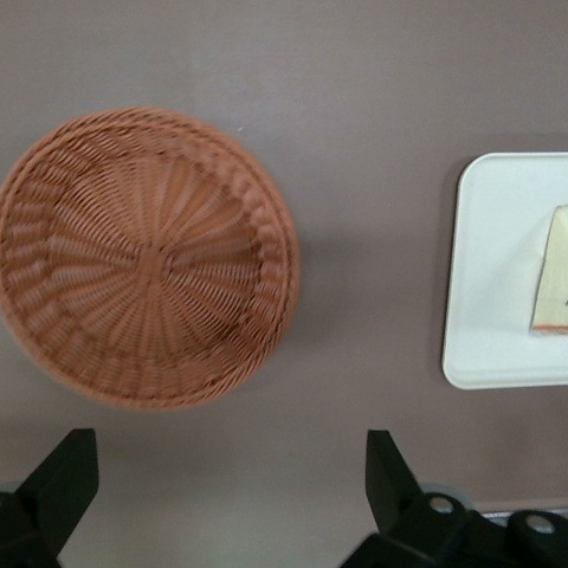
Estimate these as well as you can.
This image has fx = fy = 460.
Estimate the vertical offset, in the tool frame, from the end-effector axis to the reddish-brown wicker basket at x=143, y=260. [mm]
up by 30 mm
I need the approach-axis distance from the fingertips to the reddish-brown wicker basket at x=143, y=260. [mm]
about 319 mm
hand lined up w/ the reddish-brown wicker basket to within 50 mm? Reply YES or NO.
NO
